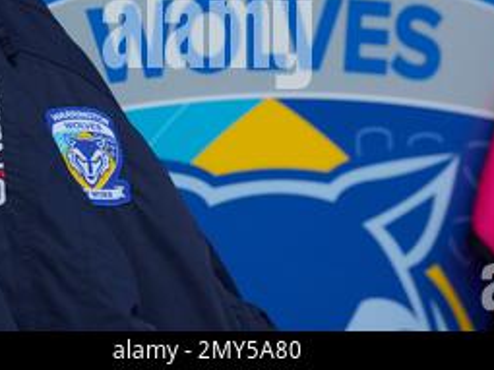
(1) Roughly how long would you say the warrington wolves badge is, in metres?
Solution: 0.08 m
